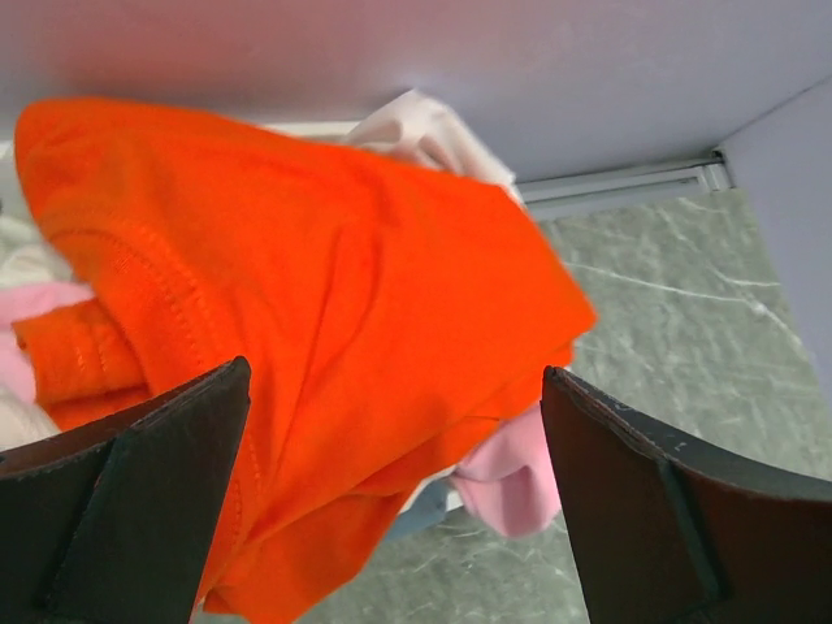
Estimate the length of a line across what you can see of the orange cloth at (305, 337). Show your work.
Real size ~ 21.1 cm
Endpoints: (111, 100), (421, 478)
Size in pixels = sqrt((421 - 111)**2 + (478 - 100)**2) = 489 px
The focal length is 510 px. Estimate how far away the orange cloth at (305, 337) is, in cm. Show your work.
Depth = focal length * real size / size in pixels = 510 * 21.1 / 489 = 22.0 cm
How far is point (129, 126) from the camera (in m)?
0.21
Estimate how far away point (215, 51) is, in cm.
22.9
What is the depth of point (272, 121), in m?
0.29
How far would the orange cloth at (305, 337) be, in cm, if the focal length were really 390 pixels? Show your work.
Depth = focal length * real size / size in pixels = 390 * 21.1 / 489 = 16.8 cm
